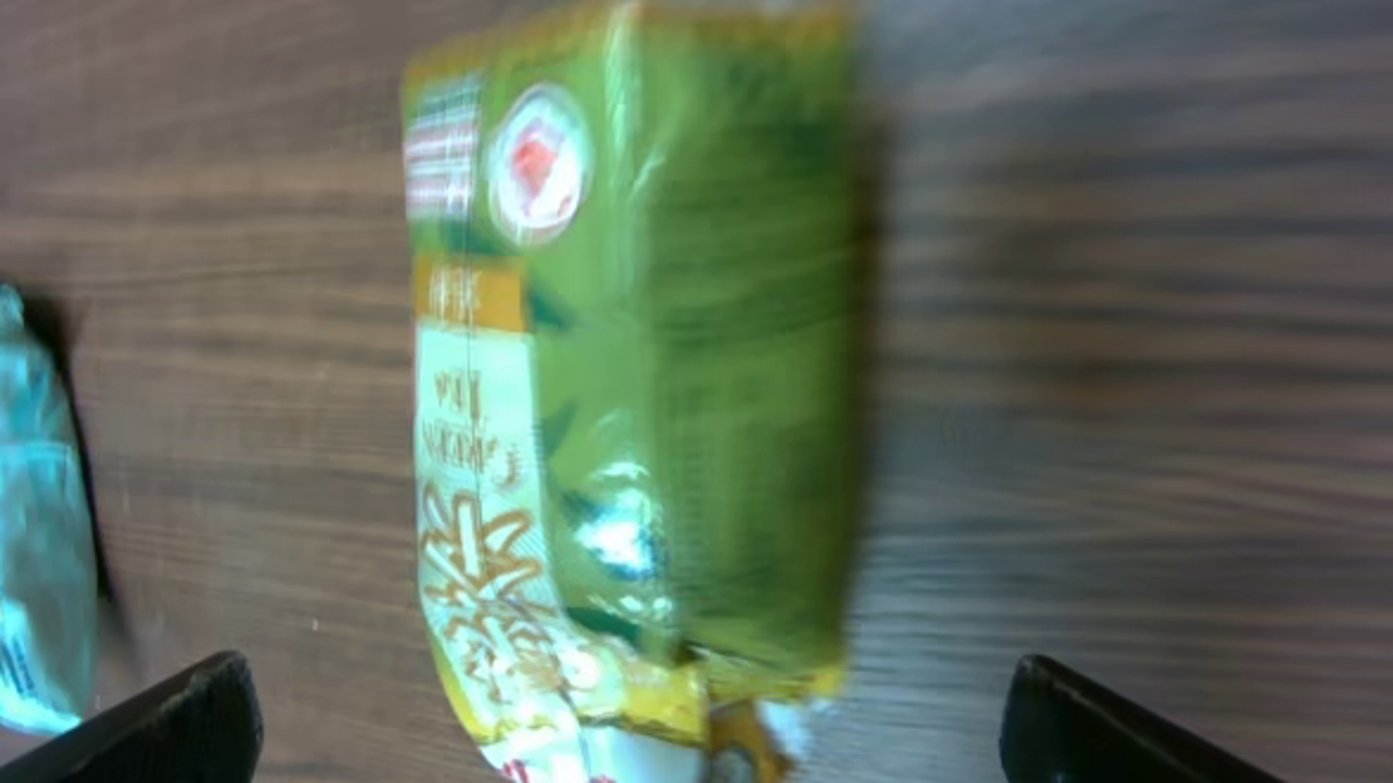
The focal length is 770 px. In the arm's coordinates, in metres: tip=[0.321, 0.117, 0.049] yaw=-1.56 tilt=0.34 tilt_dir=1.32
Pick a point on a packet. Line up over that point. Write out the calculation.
Packet: at (630, 219)
Going straight down, the gripper lands at: (634, 678)
Error right in the picture ≈ 0.000 m
Error up in the picture ≈ 0.057 m
Picture right, in the arm's axes = (cos(yaw), sin(yaw)) = (cos(-1.56), sin(-1.56)) = (0.011, -1.000)
Picture up, in the arm's axes = (-sin(yaw), cos(yaw)) = (1.000, 0.011)
Move = error right * picture right + error up * picture up = 0.000 * (0.011, -1.000) + 0.057 * (1.000, 0.011) = (0.057, 0.001) m
Goal = tip + move = (0.321, 0.117) + (0.057, 0.001) = (0.378, 0.118) m
Length of the move = sqrt(0.057^2 + 0.001^2) = 0.057 m
Lined up already (within 0.02 m)? 0.057 >= 0.02, so no
